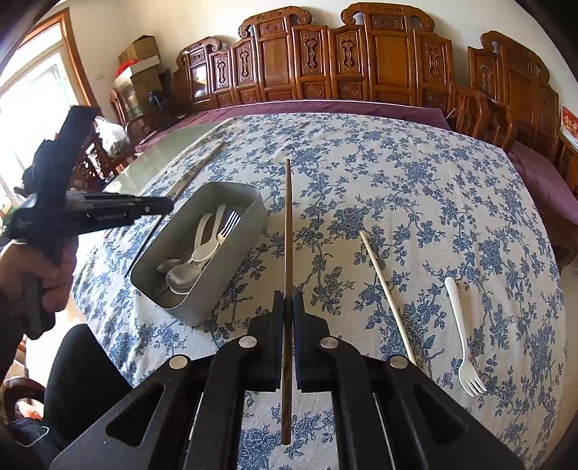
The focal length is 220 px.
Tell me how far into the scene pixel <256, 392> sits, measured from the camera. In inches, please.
Somewhere near 7.4 inches.
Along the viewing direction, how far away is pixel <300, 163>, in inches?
It's 17.0 inches away.
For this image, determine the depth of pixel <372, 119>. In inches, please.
21.3 inches, roughly.
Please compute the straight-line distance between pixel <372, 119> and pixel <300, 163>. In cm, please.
The distance is about 31.7 centimeters.
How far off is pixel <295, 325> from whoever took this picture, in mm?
Its depth is about 93 millimeters.
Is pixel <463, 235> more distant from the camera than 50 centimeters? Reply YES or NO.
NO.
